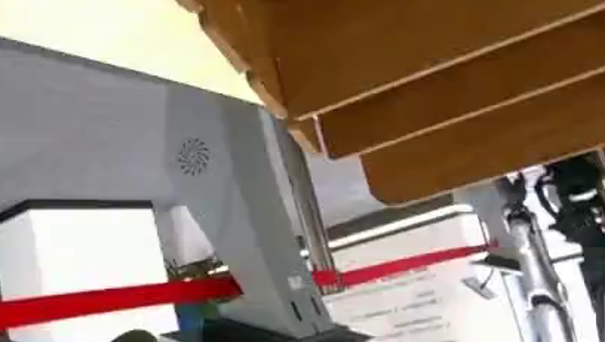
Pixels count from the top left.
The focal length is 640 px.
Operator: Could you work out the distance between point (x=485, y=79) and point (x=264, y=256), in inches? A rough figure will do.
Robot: 49 inches
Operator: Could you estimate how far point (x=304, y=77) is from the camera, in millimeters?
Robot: 200 millimeters
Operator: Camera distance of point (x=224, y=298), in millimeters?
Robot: 1459 millimeters
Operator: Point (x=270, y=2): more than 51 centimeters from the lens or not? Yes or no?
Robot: no
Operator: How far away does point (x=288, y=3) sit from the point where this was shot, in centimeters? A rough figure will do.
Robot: 21 centimeters
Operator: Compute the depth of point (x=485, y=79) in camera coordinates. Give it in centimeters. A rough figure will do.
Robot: 20 centimeters
